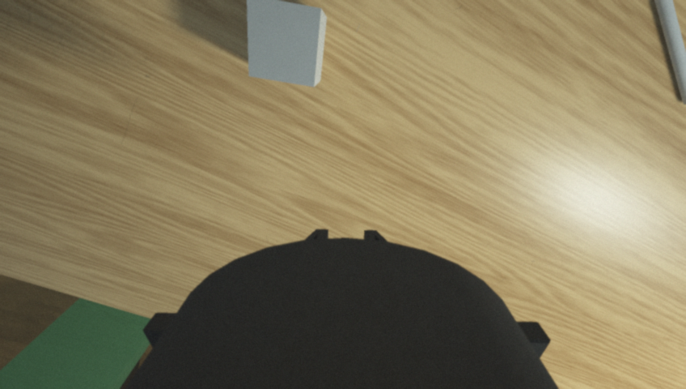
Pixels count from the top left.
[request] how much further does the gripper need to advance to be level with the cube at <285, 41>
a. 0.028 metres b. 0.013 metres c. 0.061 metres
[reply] c
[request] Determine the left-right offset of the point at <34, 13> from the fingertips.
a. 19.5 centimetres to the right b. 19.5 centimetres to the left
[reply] b
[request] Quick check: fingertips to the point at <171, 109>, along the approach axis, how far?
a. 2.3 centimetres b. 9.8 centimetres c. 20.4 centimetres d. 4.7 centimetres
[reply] b
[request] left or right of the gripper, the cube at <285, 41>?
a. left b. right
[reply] a
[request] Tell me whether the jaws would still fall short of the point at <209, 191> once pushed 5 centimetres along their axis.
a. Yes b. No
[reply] a
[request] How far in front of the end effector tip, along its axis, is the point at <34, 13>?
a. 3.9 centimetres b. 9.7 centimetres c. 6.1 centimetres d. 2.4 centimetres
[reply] b
